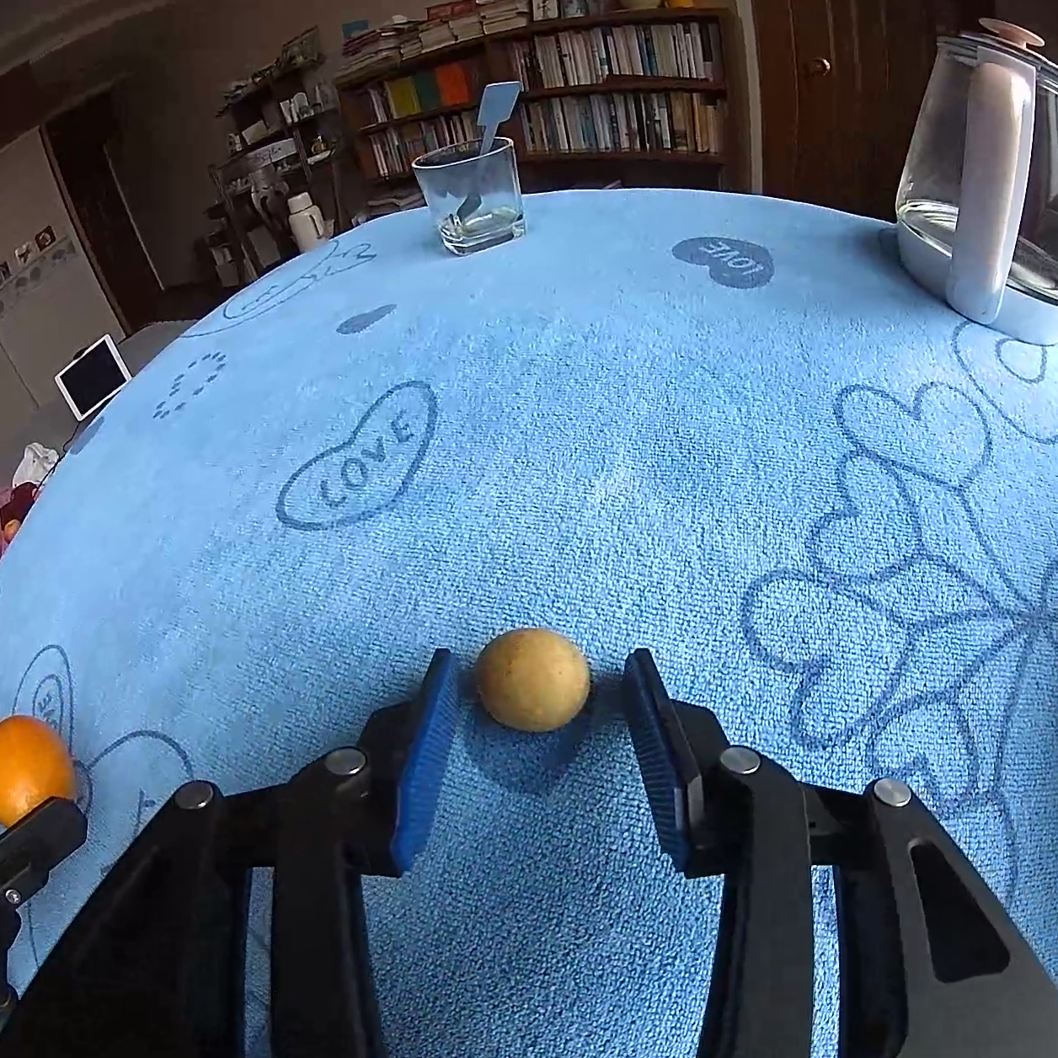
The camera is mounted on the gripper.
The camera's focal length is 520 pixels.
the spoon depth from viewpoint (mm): 222
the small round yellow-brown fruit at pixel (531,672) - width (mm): 26
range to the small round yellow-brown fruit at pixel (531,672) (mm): 110
